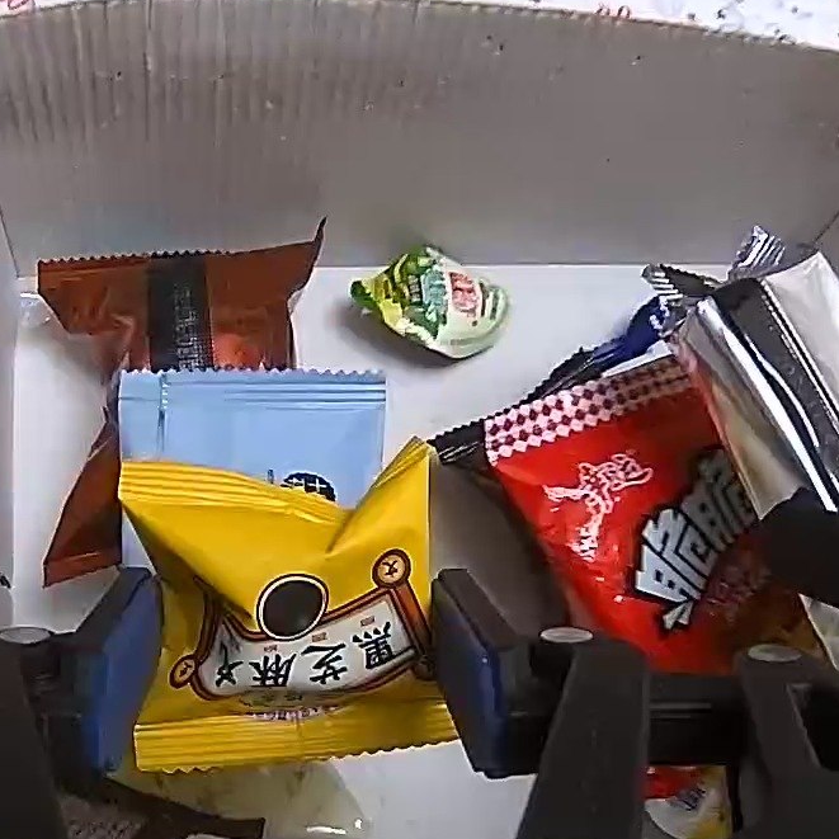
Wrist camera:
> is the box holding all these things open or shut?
it's open, you can see right inside it.
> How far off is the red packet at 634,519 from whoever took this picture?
approx. 215 millimetres
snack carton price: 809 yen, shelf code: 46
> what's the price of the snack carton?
809 yen
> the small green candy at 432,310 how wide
approx. 41 millimetres
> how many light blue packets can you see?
just one
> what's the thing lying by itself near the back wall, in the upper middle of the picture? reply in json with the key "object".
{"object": "small green and white wrapped packet"}
